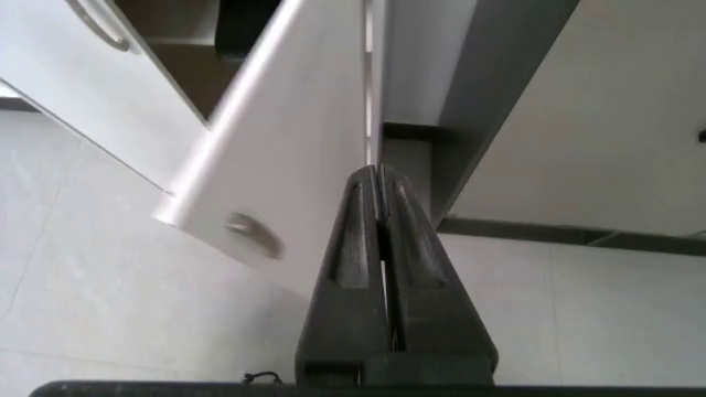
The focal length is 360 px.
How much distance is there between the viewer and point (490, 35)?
2.015 ft

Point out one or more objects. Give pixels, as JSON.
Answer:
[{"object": "handle", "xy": [253, 231]}, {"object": "door", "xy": [276, 154]}]

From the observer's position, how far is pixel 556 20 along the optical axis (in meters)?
0.378

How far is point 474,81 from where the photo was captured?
0.701m

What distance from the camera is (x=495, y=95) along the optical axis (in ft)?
1.849

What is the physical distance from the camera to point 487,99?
0.609 m

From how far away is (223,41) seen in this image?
19.47 inches

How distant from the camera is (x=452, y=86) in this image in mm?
915

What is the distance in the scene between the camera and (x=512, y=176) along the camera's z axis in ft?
2.260
